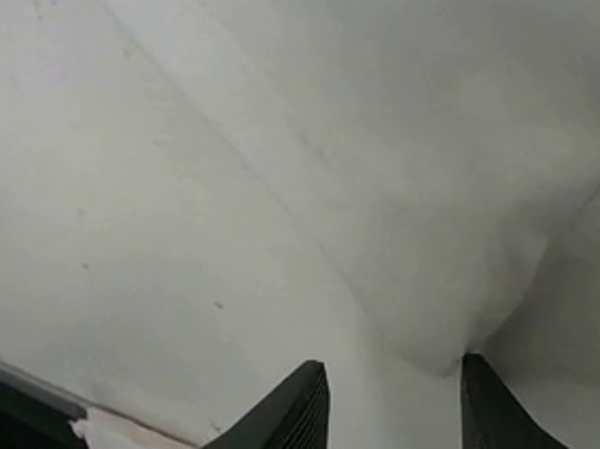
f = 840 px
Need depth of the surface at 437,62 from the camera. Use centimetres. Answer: 12.6 centimetres
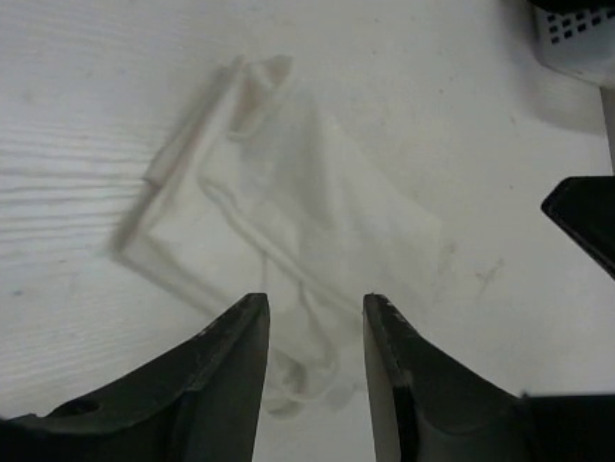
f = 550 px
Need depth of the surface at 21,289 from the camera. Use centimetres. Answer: 20.1 centimetres
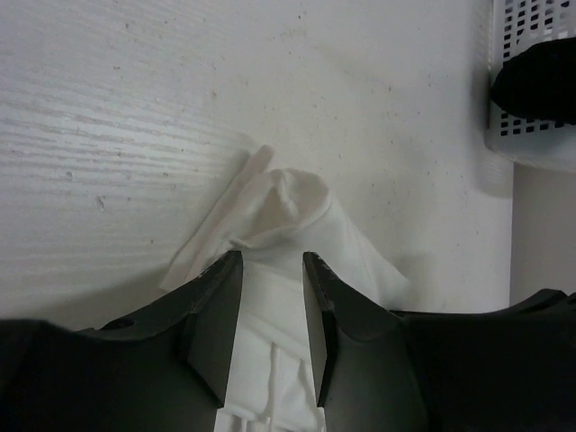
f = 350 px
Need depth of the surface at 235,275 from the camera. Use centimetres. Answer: 14.0 centimetres
